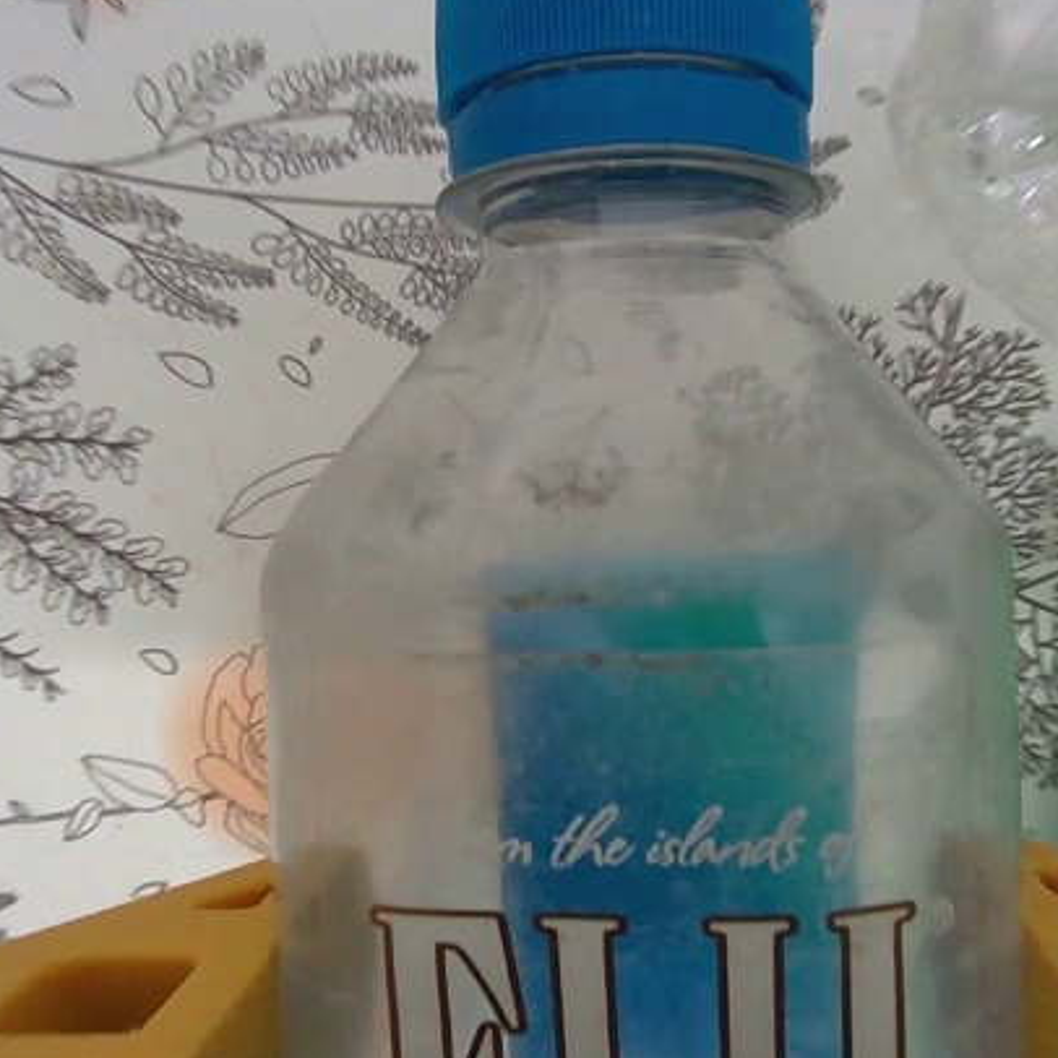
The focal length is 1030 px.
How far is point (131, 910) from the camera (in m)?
0.077
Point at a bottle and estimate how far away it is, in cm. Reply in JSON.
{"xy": [639, 600], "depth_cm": 6.4}
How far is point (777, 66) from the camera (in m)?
0.080
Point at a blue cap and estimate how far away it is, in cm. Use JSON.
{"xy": [611, 14], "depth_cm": 7.5}
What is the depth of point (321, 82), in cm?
12.5
